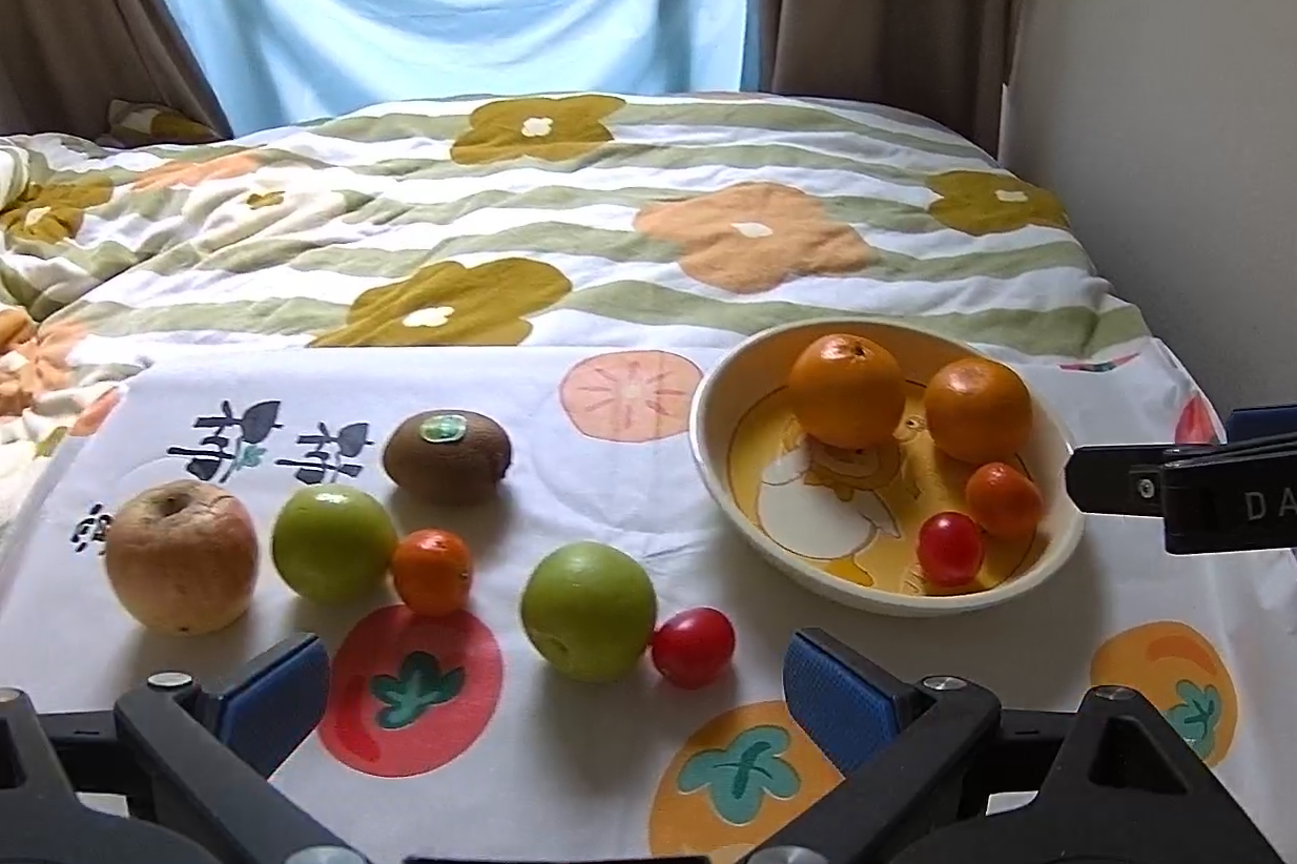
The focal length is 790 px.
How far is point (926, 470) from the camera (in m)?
0.364
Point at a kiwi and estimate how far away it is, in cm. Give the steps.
Pixel: (447, 455)
Endpoints: (382, 458), (511, 458)
Size in pixels = 511 − 382 = 129 px
True size ≈ 6.3 cm
Depth = focal length × true size / size in pixels = 790 × 6.3 / 129 = 38.6 cm
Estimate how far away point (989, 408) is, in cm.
33.8
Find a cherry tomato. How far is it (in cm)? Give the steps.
Pixel: (694, 648)
Endpoints: (660, 674), (729, 620)
Size in pixels = √((729 − 660)² + (674 − 620)²) = 88 px
True size ≈ 3.4 cm
Depth = focal length × true size / size in pixels = 790 × 3.4 / 88 = 30.5 cm
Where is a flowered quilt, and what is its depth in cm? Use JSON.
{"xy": [529, 229], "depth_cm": 93.4}
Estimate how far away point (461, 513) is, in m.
0.377
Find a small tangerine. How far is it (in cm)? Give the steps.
Pixel: (431, 571)
Endpoints: (431, 529), (431, 620)
Size in pixels = 620 − 529 = 91 px
True size ≈ 3.8 cm
Depth = focal length × true size / size in pixels = 790 × 3.8 / 91 = 33.0 cm
